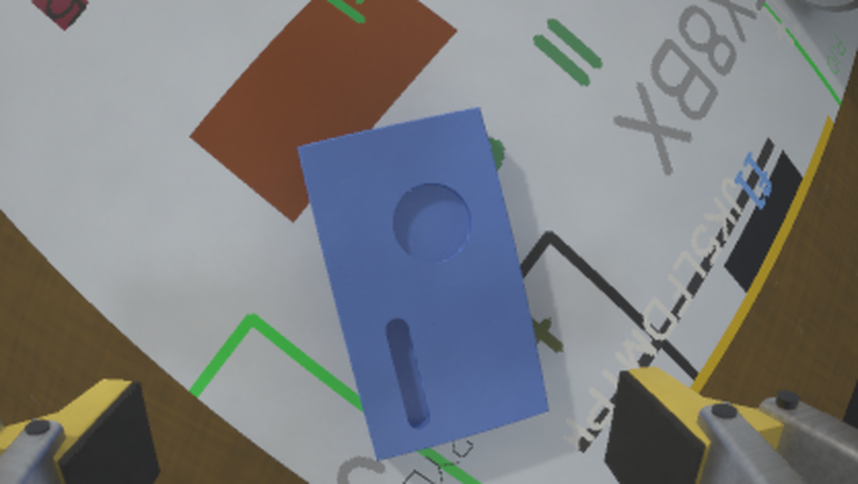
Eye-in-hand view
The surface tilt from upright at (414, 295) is 90°.
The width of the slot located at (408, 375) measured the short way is 0.007 m.
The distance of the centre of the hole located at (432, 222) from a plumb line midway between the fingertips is 0.047 m.
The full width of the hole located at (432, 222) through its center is 0.023 m.
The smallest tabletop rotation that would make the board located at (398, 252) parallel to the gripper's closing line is 77°.
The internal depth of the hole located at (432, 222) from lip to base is 0.003 m.
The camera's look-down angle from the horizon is 81°.
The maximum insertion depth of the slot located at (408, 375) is 0.005 m.
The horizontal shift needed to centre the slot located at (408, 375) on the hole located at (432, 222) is 0.045 m.
